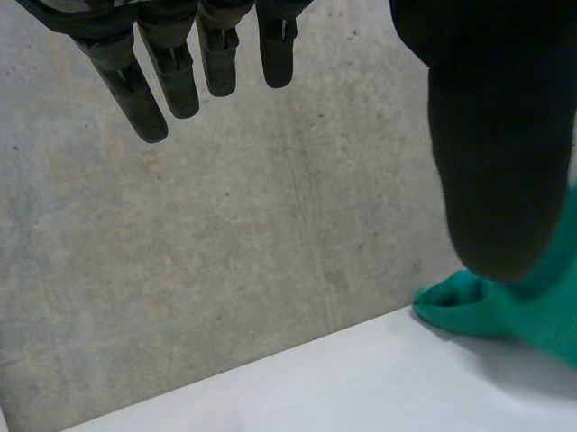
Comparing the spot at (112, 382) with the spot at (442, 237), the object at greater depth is the spot at (442, 237).
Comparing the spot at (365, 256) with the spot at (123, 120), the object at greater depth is the spot at (365, 256).
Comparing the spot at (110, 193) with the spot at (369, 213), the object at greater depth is the spot at (369, 213).
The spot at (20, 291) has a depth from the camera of 570 mm.
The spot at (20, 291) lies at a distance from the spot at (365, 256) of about 615 mm.
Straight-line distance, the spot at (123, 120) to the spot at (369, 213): 489 mm.
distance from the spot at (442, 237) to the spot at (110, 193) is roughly 668 mm
